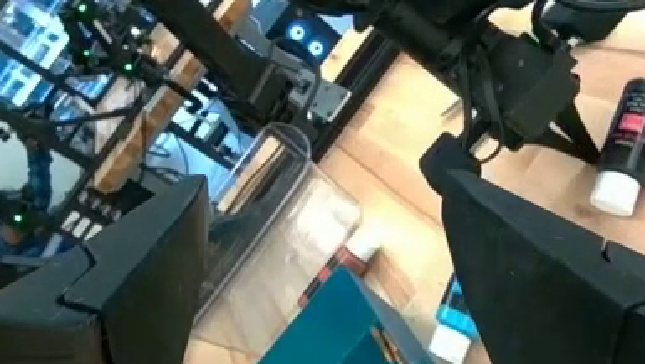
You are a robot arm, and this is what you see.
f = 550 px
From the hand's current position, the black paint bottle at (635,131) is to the right.
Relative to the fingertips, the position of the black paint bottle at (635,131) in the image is higher.
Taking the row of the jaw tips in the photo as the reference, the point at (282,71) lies above it.
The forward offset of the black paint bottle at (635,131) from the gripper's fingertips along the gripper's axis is 25.3 centimeters.
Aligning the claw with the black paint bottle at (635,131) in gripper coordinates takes 23.3 centimeters right and 9.2 centimeters down.
